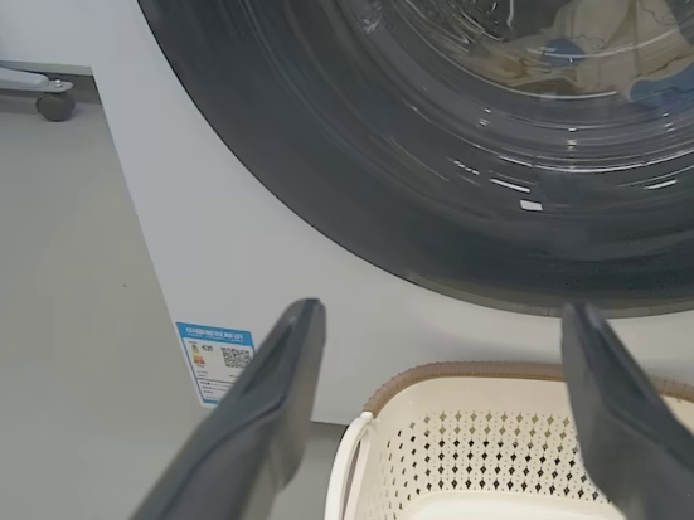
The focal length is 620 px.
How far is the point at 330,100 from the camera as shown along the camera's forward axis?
34.8cm

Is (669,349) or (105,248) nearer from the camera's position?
(669,349)

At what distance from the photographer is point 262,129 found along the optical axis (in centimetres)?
35.4

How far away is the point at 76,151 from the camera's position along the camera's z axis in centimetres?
107.1

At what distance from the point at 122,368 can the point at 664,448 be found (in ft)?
2.235

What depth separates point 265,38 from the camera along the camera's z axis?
1.093 ft

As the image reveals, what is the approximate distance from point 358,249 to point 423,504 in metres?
0.256

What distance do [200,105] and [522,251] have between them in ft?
0.666

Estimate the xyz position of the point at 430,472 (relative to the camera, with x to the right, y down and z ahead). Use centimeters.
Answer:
(7.1, 17.8, 51.4)

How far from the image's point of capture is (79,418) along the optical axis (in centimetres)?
64.1

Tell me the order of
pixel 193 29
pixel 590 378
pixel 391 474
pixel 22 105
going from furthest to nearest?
pixel 22 105 → pixel 391 474 → pixel 193 29 → pixel 590 378

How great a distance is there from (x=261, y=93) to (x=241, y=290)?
18.6 centimetres

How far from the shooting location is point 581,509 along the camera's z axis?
1.641 feet

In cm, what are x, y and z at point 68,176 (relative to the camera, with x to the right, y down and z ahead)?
(-42.2, -12.9, 100.6)

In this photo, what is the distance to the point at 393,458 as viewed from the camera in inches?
18.96

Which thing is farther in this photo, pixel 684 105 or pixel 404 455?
pixel 404 455

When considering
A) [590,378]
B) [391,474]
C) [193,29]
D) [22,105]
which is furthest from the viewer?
[22,105]

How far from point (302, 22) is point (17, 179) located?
32.81 inches

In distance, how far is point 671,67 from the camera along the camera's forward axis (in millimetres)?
356

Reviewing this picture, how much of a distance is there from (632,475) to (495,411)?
426mm

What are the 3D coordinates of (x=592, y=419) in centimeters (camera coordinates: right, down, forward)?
(3.3, 2.2, 8.0)

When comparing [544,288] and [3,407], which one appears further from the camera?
[3,407]

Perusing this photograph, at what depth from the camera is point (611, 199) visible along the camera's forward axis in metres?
0.342
